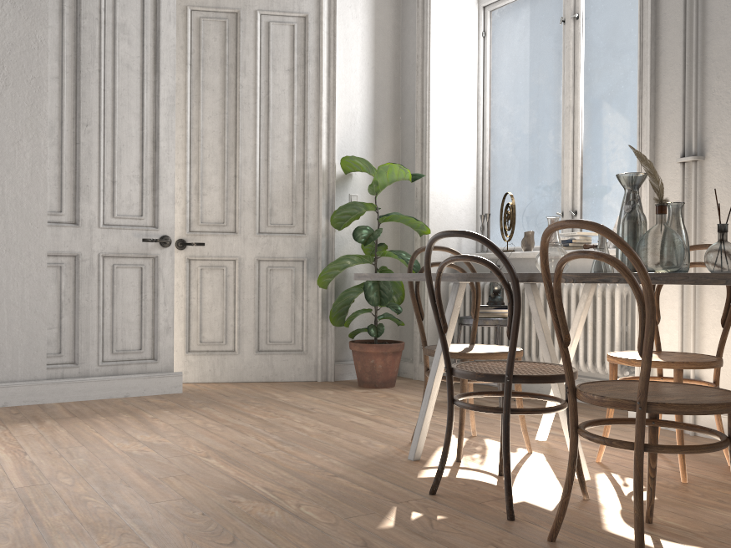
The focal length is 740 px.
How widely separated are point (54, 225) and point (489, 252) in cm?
291

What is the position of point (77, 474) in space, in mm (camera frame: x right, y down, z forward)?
(-1100, 767, 2795)

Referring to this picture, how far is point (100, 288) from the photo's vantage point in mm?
4552

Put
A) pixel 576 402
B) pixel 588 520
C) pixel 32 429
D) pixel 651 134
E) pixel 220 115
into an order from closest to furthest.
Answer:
pixel 576 402
pixel 588 520
pixel 32 429
pixel 651 134
pixel 220 115

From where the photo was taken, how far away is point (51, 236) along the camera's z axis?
440cm

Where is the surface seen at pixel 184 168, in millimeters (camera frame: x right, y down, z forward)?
(-1286, -749, 5230)

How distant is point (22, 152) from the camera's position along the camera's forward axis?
429 centimetres

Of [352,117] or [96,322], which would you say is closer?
[96,322]

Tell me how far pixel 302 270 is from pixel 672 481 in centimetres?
314

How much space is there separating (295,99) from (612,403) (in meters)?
3.95

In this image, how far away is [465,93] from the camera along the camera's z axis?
18.6 ft

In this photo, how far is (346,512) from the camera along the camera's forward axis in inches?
94.2

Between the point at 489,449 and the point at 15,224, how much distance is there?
2.97 meters

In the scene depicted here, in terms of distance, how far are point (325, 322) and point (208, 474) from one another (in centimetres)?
263

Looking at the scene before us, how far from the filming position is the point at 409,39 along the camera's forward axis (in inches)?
224

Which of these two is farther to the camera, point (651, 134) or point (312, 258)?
point (312, 258)

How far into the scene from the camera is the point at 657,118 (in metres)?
3.88

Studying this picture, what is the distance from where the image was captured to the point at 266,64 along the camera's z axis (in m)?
5.35

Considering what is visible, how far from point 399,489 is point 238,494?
57 centimetres

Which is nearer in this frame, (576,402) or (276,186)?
(576,402)

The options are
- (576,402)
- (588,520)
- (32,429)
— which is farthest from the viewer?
(32,429)

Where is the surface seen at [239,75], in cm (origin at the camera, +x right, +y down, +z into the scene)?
(-90, -142, 529)

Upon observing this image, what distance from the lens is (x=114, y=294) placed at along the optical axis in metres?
4.61
